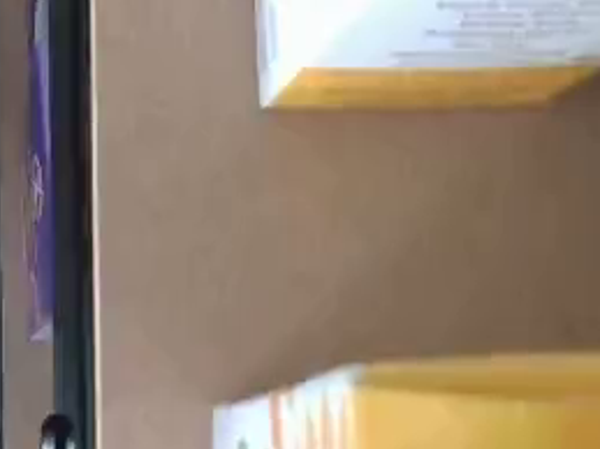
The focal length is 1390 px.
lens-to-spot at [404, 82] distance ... 23 centimeters
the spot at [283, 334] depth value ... 24 centimeters
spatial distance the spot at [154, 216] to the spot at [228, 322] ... 2 centimeters
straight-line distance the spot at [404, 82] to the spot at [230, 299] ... 5 centimeters
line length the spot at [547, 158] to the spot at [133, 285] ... 8 centimeters
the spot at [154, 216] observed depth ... 24 centimeters
